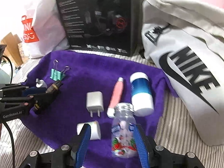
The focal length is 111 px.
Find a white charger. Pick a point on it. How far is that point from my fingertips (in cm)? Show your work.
Where the fingertips would meet: pixel (113, 128), depth ≈ 12.9 cm
White charger: pixel (94, 102), depth ≈ 18.4 cm
Ahead = object depth − fingertip depth = 18.4 − 12.9 = 5.5 cm
Right of the fingertips ≈ -3.1 cm
Down from the fingertips ≈ -3.0 cm
Total distance = √(ahead² + right² + down²) = √(5.5² + (-3.1)² + (-3.0)²) = 7.0 cm
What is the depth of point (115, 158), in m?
0.15
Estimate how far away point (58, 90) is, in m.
0.22
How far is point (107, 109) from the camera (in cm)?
20.1
